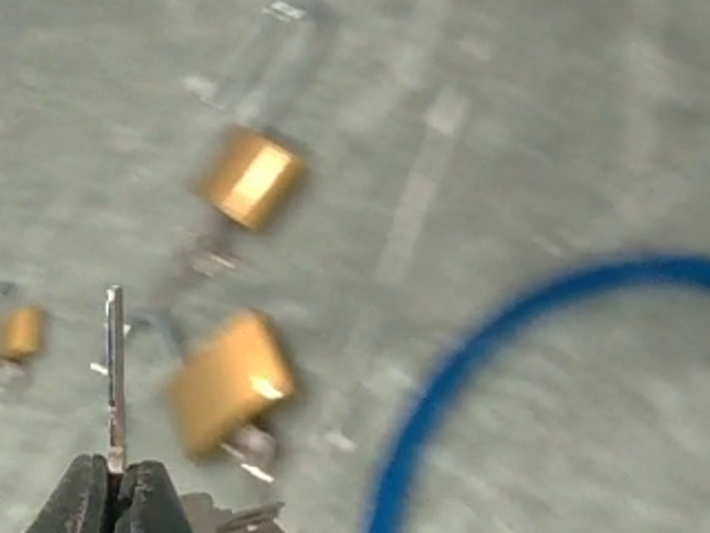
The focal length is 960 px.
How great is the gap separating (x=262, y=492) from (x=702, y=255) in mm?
210

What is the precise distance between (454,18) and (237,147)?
0.414 ft

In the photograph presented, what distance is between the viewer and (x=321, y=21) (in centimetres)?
56.1

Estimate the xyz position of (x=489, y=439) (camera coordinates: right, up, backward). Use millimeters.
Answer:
(53, -71, -405)

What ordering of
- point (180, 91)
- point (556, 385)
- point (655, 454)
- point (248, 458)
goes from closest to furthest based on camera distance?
point (655, 454), point (556, 385), point (248, 458), point (180, 91)

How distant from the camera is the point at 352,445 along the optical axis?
0.435 metres

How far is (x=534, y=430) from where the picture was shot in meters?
0.398

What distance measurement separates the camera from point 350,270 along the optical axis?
47.8 cm

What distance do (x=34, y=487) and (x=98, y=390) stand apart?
0.069 metres

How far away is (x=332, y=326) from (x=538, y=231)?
0.103 metres

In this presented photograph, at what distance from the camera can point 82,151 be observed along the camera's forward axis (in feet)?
2.068

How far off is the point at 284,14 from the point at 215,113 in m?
0.069

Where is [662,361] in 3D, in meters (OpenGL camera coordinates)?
(0.112, -0.037, -0.386)

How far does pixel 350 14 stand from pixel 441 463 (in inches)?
10.36

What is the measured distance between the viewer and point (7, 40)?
744mm

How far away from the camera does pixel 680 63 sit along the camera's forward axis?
0.437 meters

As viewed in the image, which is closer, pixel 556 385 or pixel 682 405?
pixel 682 405

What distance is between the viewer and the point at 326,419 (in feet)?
1.471

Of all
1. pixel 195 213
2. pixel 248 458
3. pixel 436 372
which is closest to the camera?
pixel 436 372

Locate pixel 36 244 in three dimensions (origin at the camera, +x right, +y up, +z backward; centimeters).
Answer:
(-21.3, 1.6, -62.0)

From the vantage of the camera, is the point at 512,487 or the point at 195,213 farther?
the point at 195,213

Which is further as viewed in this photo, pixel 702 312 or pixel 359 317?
pixel 359 317

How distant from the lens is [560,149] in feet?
1.466
